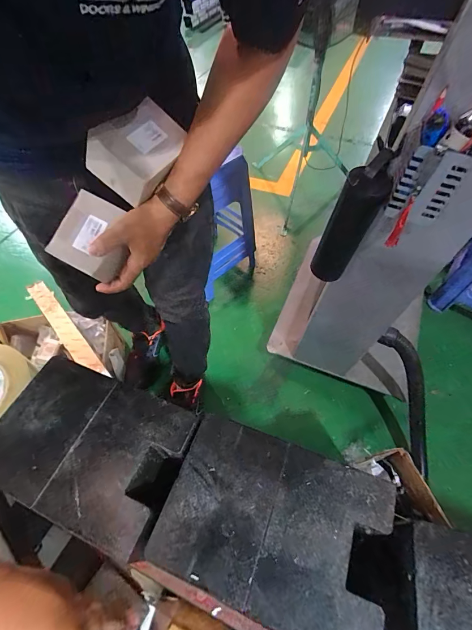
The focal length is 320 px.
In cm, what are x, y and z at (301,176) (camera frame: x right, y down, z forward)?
(41.8, -87.8, 204.5)

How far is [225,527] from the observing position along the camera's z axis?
200mm

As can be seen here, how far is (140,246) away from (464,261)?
1.504m

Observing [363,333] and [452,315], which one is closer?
[363,333]

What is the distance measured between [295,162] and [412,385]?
5.583ft

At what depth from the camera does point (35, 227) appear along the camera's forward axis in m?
0.569

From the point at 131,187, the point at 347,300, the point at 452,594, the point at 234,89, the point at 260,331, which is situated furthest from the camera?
the point at 260,331

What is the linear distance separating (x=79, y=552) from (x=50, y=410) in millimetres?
206

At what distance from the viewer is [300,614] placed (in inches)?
6.95

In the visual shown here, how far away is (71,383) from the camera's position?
25.6 cm

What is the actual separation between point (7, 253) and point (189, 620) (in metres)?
1.930

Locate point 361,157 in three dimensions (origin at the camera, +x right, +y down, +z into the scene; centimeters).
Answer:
(95.9, -120.0, 245.3)

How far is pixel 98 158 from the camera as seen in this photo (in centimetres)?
41.4

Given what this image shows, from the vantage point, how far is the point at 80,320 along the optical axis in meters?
1.113

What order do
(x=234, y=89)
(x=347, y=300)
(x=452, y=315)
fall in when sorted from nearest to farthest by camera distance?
1. (x=234, y=89)
2. (x=347, y=300)
3. (x=452, y=315)

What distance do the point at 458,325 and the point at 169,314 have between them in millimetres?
1375

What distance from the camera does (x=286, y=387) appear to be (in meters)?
1.209

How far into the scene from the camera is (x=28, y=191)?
1.741 ft

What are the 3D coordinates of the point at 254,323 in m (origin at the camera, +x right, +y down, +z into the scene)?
(0.078, 0.035, 1.362)

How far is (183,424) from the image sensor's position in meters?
0.237

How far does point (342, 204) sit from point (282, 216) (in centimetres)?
128.6

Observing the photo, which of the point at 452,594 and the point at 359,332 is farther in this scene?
the point at 359,332

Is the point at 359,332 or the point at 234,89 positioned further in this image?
the point at 359,332
